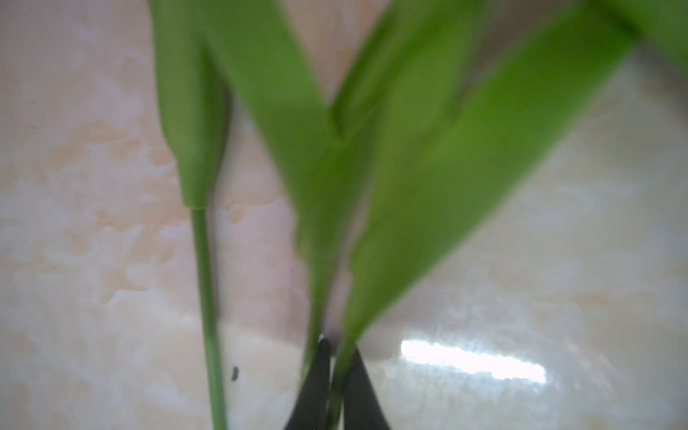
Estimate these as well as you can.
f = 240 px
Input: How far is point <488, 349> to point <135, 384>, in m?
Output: 0.163 m
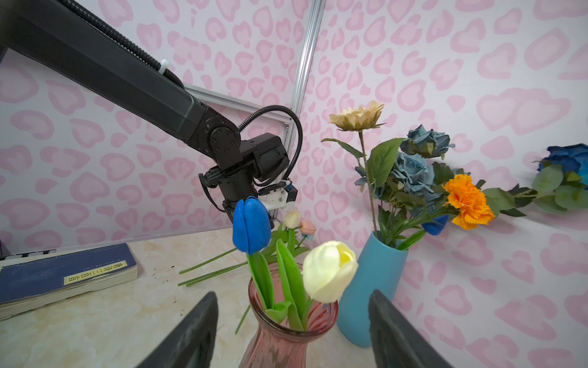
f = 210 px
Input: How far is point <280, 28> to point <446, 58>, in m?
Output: 0.499 m
